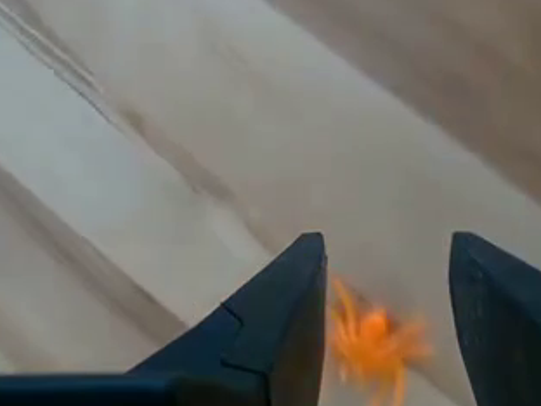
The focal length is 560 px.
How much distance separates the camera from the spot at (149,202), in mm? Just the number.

165

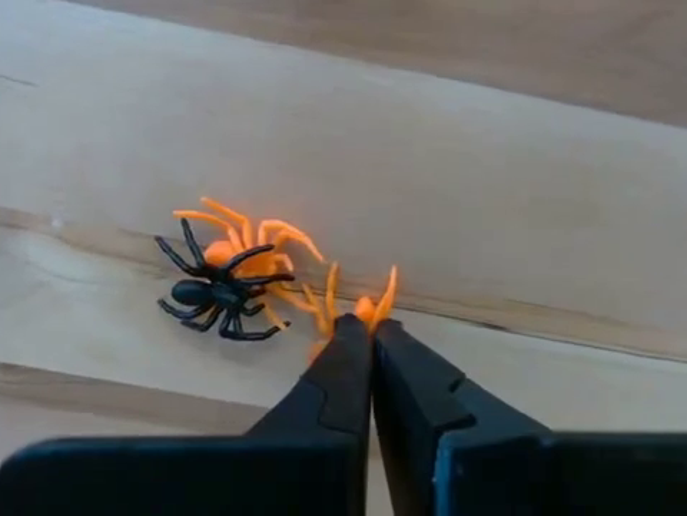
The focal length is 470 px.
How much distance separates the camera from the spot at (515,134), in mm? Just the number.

99

